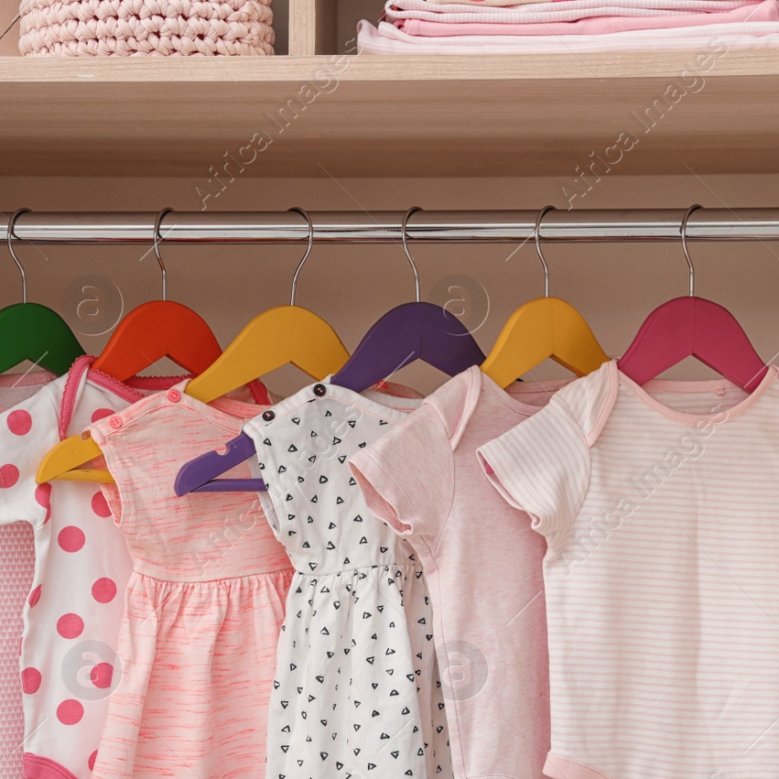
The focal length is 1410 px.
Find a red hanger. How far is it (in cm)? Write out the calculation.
Pixel: (693, 337)
Edge pixels: (642, 324), (768, 365)
Apparent size = sqrt((768 - 642)**2 + (365 - 324)**2) = 133 px
Physical size ~ 9.1 cm
Depth = focal length * physical size / apparent size = 1410 * 9.1 / 133 = 96.5 cm
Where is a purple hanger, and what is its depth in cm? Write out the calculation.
Pixel: (356, 373)
Edge pixels: (175, 493), (450, 312)
Apparent size = sqrt((450 - 175)**2 + (493 - 312)**2) = 329 px
Physical size ~ 22.5 cm
Depth = focal length * physical size / apparent size = 1410 * 22.5 / 329 = 96.4 cm
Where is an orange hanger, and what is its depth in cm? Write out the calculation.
Pixel: (136, 356)
Edge pixels: (40, 482), (172, 210)
Apparent size = sqrt((172 - 40)**2 + (482 - 210)**2) = 302 px
Physical size ~ 21.1 cm
Depth = focal length * physical size / apparent size = 1410 * 21.1 / 302 = 98.5 cm
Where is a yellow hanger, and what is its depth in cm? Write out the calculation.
Pixel: (231, 368)
Edge pixels: (37, 479), (321, 318)
Apparent size = sqrt((321 - 37)**2 + (479 - 318)**2) = 326 px
Physical size ~ 22.4 cm
Depth = focal length * physical size / apparent size = 1410 * 22.4 / 326 = 96.9 cm
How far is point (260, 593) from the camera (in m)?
0.975
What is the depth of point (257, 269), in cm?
116.9
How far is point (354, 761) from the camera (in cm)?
93.1
